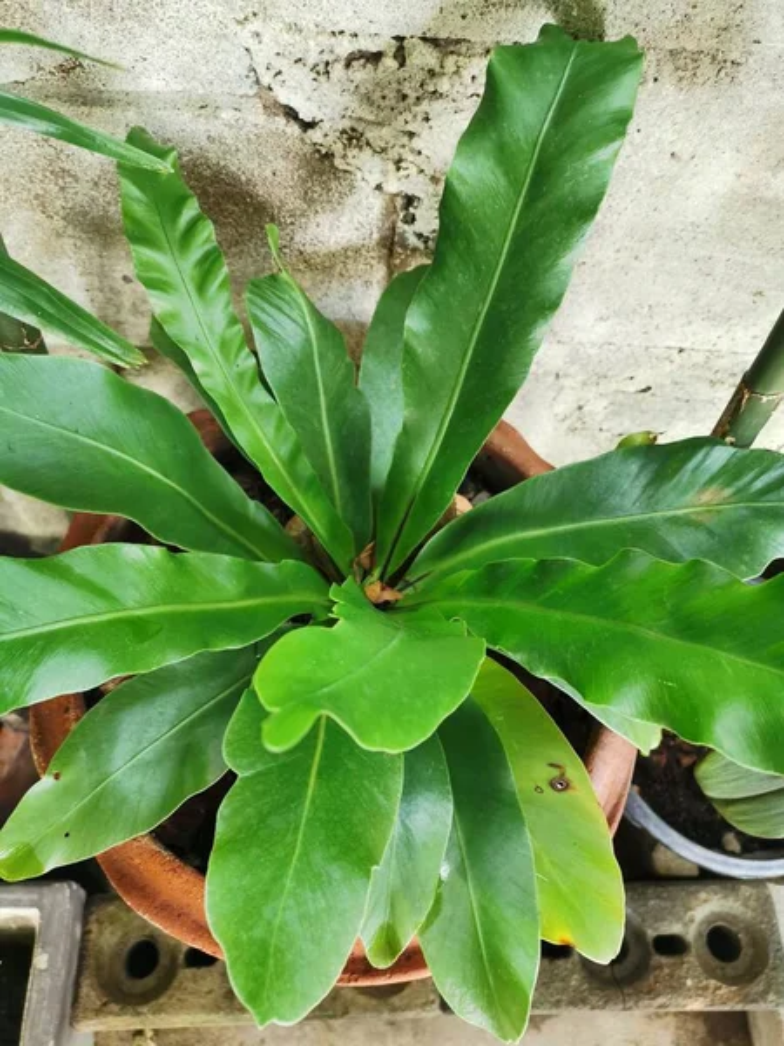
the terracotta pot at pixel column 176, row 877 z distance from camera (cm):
66
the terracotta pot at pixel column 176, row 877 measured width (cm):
31
